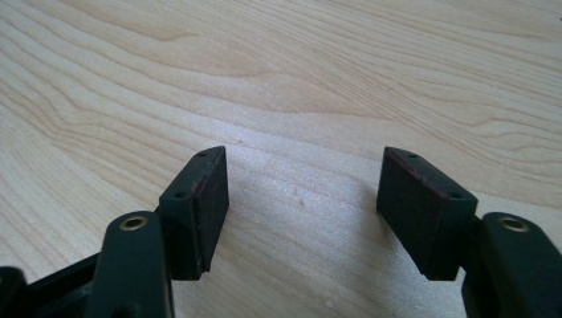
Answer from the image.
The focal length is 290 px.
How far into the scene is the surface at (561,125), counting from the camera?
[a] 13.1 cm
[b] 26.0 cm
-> a
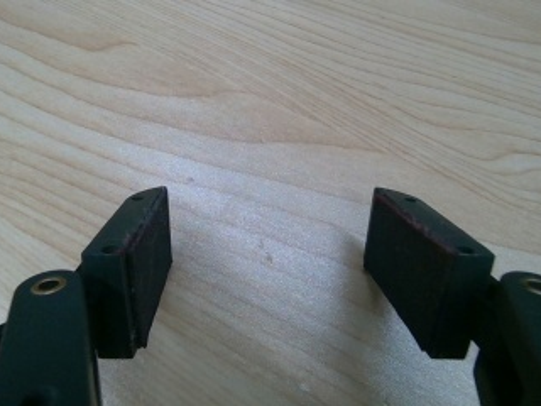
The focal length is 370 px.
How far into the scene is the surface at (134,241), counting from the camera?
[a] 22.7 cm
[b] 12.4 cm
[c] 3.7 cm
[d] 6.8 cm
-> d
